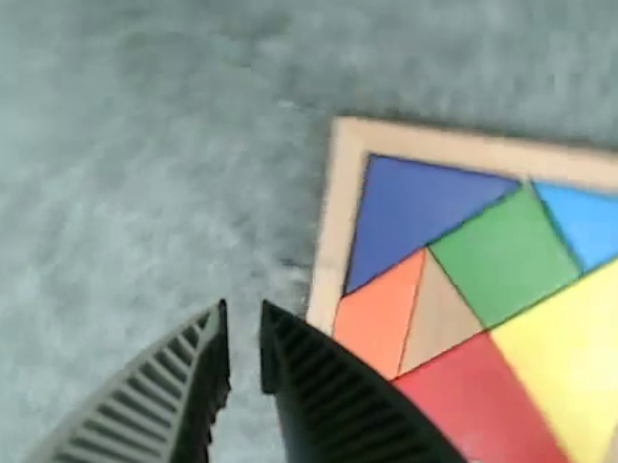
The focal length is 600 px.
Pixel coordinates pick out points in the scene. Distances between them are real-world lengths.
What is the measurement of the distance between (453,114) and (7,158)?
0.158 metres

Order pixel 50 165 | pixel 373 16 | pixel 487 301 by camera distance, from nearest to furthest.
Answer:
pixel 373 16 → pixel 487 301 → pixel 50 165

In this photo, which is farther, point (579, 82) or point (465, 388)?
point (465, 388)

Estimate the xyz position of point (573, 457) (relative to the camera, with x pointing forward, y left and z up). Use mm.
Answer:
(211, -91, -77)

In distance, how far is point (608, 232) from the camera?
184mm

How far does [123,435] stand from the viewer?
88 millimetres

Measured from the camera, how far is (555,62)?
0.552ft

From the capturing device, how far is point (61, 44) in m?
0.204

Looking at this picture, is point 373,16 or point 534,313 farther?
point 534,313

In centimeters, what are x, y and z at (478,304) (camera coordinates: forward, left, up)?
(19.5, -5.4, -2.3)

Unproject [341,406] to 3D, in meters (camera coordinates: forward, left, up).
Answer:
(0.099, -0.005, -0.029)

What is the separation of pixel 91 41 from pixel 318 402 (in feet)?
0.516

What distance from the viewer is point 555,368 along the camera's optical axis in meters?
0.201

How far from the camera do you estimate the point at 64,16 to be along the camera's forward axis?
0.663 ft

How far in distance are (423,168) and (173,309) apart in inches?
4.15

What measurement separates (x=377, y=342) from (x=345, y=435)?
11.1 centimetres

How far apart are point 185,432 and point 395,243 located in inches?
4.36

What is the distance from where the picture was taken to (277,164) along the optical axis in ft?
0.671

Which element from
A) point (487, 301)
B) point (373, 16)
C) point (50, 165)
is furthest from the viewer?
point (50, 165)

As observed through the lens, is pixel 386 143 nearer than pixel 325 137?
Yes

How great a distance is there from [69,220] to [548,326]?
6.67 inches

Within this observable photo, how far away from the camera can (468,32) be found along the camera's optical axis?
0.166 meters

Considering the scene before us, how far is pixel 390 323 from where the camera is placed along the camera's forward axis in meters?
0.200
